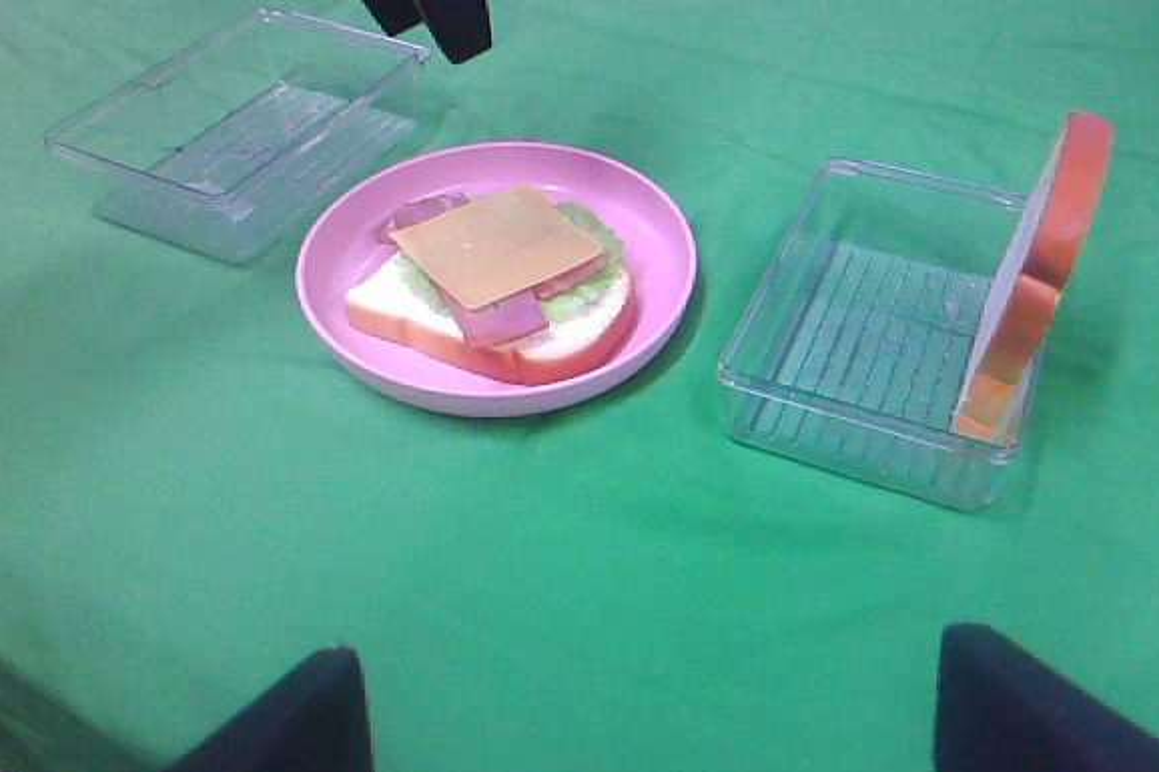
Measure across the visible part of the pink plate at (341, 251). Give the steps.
True size ≈ 20.1 cm
Edges: (297, 279), (692, 279)
Size in the image = 692 - 297 = 395 px
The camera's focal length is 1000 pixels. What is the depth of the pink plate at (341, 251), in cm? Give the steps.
Depth = focal length · true size / size in the image = 1000 · 20.1 / 395 = 50.9 cm
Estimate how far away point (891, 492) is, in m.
0.455
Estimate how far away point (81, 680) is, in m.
0.395
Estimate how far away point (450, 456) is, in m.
0.469
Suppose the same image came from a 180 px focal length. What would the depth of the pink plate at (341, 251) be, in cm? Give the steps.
Depth = focal length · true size / size in the image = 180 · 20.1 / 395 = 9.2 cm
